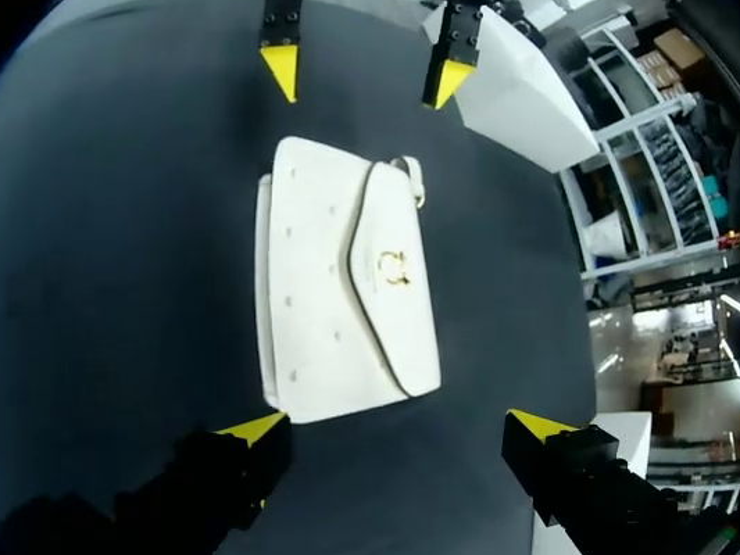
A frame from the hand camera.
What's the camera-distance offset of pixel column 575, row 260 beyond pixel column 375, row 254? approx. 12.5 inches
Find the depth of pixel column 229, row 207. approx. 9.0 inches
Using depth, how far is pixel column 286, row 243 from pixel column 457, row 215? approx. 9.6 inches
what is distance of pixel column 643, row 321 to the camera approx. 93.9 inches
Estimate how far from the lens pixel column 465, row 236 is. approx. 14.0 inches
Between pixel column 457, row 215 and pixel column 286, row 243, which is nearer the lens? pixel column 286, row 243
